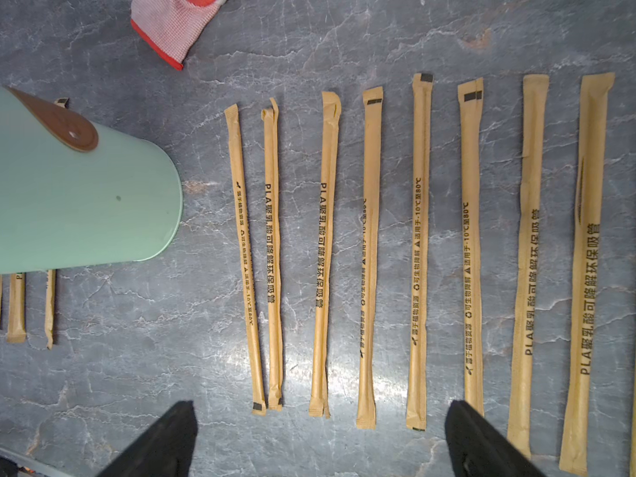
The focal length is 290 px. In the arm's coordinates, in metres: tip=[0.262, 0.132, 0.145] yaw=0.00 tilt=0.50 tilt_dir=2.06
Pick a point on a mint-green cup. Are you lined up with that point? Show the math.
Mint-green cup: pixel (9, 203)
Where the gripper would land: (361, 323)
Error right in the image ≈ -0.163 m
Error up in the image ≈ 0.071 m
Image right, in the arm's axes = (cos(yaw), sin(yaw)) = (cos(0.00), sin(0.00)) = (1.000, 0.000)
Image up, in the arm's axes = (-sin(yaw), cos(yaw)) = (0.000, 1.000)
Move = error right × image right + error up × image up = -0.163 × (1.000, 0.000) + 0.071 × (0.000, 1.000) = (-0.163, 0.071) m
Goal = tip + move = (0.262, 0.132) + (-0.163, 0.071) = (0.099, 0.203) m
Distance to move = √((-0.163)² + 0.071²) = 0.178 m
Lined up (within 0.02 m)? 0.178 ≥ 0.02, so no
